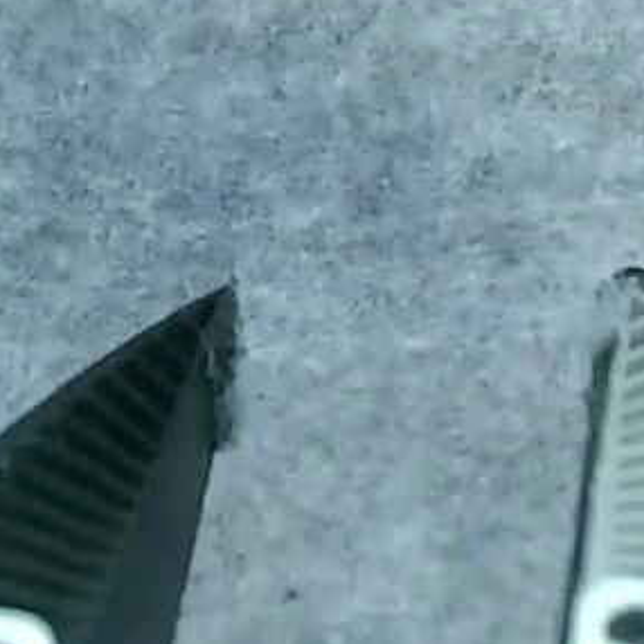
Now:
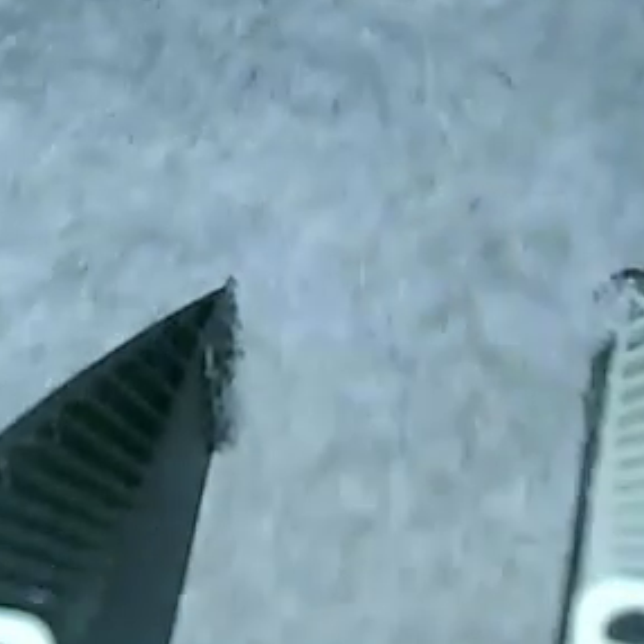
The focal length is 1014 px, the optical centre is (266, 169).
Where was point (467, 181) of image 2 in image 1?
[283, 566]
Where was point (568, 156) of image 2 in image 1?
[397, 547]
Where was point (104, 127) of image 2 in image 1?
out of view
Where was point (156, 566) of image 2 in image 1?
on the gripper
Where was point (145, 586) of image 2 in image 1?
on the gripper
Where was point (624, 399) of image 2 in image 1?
on the gripper
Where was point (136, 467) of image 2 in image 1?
on the gripper
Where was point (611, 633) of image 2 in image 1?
on the gripper
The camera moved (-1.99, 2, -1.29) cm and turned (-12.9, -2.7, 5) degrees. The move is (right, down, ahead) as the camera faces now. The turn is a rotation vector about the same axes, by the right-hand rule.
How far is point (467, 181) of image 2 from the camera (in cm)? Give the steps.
Same point in image 1: (283, 566)
Lens distortion: small
With the camera's turn undone = (283, 566) rotated by (12.9, 2.7, -5) degrees = (352, 316)
Parallax in y = 316 − 181 = 135 px
Pixels from centre = 316 − 169 = 147 px
Depth = (focal length × move down − pixels from centre × move ahead) ÷ parallax = (1014 × 2 − 147 × (-1.29)) ÷ 135 = (2028 − (-189.63)) ÷ 135 = 2217.63 ÷ 135 = 16.4 cm
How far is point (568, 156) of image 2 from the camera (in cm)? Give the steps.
Same point in image 1: (397, 547)
Lens distortion: small
With the camera's turn undone = (397, 547) rotated by (12.9, 2.7, -5) degrees = (459, 291)
Parallax in y = 291 − 156 = 135 px
Pixels from centre = 291 − 169 = 122 px
Depth = (focal length × move down − pixels from centre × move ahead) ÷ parallax = (1014 × 2 − 122 × (-1.29)) ÷ 135 = (2028 − (-157.38)) ÷ 135 = 2185.38 ÷ 135 = 16.2 cm
